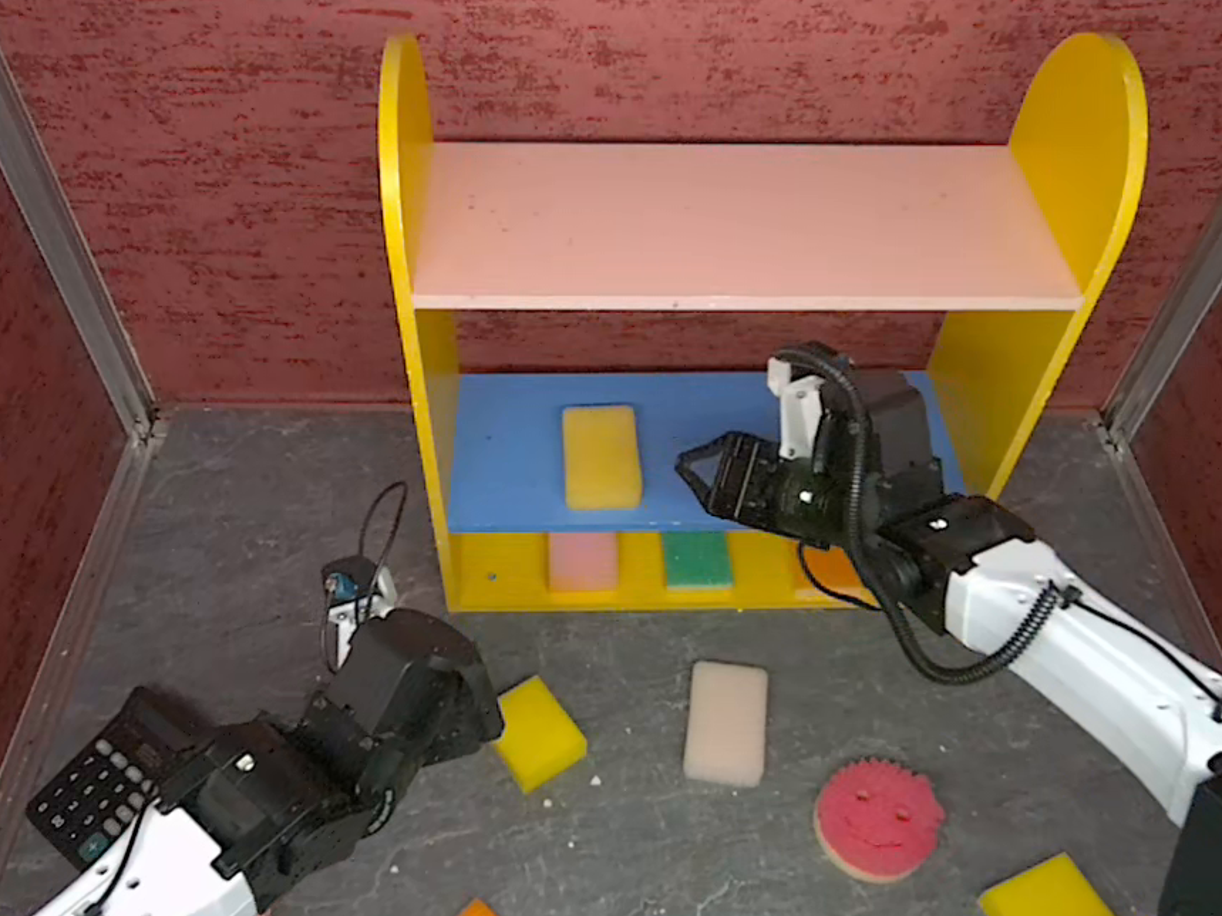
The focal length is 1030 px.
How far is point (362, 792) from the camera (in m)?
0.548
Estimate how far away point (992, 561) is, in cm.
60.7
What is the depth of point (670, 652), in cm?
103.1
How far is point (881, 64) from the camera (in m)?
0.934
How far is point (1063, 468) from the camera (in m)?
1.198
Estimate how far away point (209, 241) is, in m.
1.093
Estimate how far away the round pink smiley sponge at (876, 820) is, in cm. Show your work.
Actual span: about 10.5 cm
Opposite edges: (849, 873), (903, 766)
Span in the image = sqrt((903 - 849)^2 + (873 - 766)^2) = 120 px
Distance from the camera = focal length * actual span / span in the image = 1030 * 10.5 / 120 = 90.1 cm
